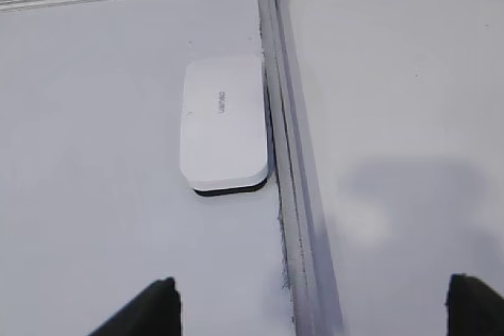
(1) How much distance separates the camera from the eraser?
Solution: The depth is 0.375m.
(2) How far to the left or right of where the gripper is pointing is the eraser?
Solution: Should be 0.056m left.
